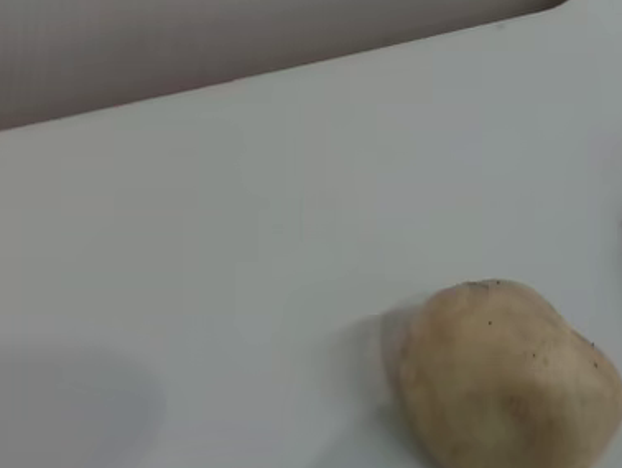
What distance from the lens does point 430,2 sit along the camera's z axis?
41.9cm

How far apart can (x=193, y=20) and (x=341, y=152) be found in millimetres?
69

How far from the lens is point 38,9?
31.0 cm

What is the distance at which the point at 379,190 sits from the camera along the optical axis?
0.351 m

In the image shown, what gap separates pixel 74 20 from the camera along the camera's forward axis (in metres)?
0.322

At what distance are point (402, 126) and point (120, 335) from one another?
13.8 cm

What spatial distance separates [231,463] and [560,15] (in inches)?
9.98

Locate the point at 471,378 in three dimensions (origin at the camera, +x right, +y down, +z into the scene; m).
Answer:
(0.044, 0.040, 0.279)

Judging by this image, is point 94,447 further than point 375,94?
No

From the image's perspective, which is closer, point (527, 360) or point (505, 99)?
point (527, 360)

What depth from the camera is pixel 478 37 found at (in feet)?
1.346

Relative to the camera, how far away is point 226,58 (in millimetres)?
378

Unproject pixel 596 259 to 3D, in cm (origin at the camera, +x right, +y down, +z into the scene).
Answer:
(10.1, 0.9, 36.3)

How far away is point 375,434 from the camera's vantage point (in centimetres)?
29.7

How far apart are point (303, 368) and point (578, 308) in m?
0.105

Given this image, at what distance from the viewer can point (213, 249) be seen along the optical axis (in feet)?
1.036

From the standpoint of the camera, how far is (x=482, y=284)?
29.9 centimetres

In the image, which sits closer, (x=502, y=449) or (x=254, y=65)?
(x=502, y=449)

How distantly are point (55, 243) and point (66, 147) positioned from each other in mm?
37

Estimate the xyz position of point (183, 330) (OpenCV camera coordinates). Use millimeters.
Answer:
(-38, 29, 297)

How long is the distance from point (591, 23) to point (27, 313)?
27.3cm
